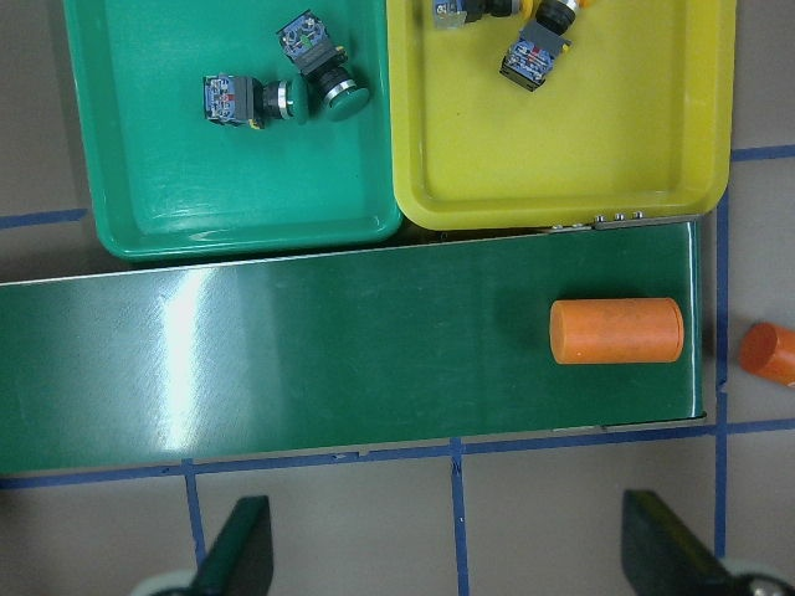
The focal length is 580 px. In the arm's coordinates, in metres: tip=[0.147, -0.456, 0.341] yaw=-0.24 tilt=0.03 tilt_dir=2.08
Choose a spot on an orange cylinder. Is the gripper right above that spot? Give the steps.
Orange cylinder: pixel (625, 329)
Spot straight below the gripper: (424, 342)
Offset right in the image ≈ 0.137 m
Offset up in the image ≈ 0.011 m
Image right, in the arm's axes = (cos(yaw), sin(yaw)) = (cos(-0.24), sin(-0.24)) = (0.971, -0.238)
Image up, in the arm's axes = (-sin(yaw), cos(yaw)) = (0.238, 0.971)
Move = offset right * image right + offset up * image up = 0.137 * (0.971, -0.238) + 0.011 * (0.238, 0.971) = (0.136, -0.022) m
New position = tip + move = (0.147, -0.456) + (0.136, -0.022) = (0.283, -0.478) m
Distance to move = sqrt(0.136^2 + (-0.022)^2) = 0.138 m
Lined up (within 0.02 m)? 0.138 >= 0.02, so no
